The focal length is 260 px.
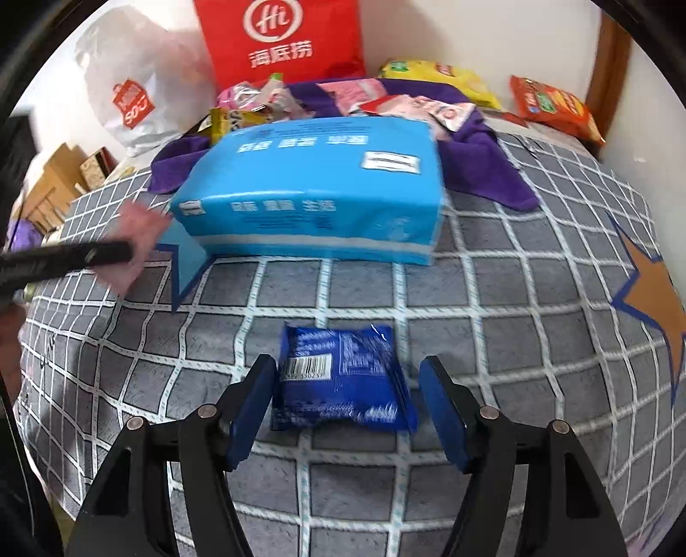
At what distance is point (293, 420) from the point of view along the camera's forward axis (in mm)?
101

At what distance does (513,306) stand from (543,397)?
0.184ft

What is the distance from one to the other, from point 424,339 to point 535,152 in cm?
26.2

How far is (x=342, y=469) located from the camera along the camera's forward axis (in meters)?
0.095

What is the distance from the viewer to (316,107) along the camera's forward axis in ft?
0.938

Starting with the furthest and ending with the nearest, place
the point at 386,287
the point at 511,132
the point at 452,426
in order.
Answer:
the point at 511,132 → the point at 386,287 → the point at 452,426

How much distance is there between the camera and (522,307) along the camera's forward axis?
132mm

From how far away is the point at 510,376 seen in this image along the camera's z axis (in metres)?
0.114

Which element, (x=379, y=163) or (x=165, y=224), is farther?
(x=165, y=224)

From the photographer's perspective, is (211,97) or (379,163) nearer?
(379,163)

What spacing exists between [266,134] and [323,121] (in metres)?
0.038

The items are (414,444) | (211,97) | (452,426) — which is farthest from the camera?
(211,97)

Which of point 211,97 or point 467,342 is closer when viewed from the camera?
point 467,342

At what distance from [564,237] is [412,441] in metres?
0.185

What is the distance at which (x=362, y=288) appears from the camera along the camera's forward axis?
0.148m

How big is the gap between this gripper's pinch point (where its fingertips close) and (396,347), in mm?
25

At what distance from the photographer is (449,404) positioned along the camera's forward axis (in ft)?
0.254

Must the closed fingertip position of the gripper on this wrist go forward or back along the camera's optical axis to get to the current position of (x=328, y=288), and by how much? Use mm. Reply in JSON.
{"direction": "forward", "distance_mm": 21}

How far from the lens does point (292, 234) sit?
0.140m

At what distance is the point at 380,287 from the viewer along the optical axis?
147 millimetres

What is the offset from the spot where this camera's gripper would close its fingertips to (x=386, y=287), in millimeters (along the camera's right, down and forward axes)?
(20, -39, 18)

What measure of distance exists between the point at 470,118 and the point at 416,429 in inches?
9.67

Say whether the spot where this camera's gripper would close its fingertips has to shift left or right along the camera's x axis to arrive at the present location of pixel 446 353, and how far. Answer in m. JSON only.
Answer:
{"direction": "right", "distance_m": 0.049}

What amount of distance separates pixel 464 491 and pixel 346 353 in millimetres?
88

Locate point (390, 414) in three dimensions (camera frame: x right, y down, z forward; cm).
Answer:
(1.7, 5.0, 9.8)

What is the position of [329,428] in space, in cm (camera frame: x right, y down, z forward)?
(-0.8, 5.9, 10.4)

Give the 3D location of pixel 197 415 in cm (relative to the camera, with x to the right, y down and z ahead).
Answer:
(-4.7, 3.9, 6.7)
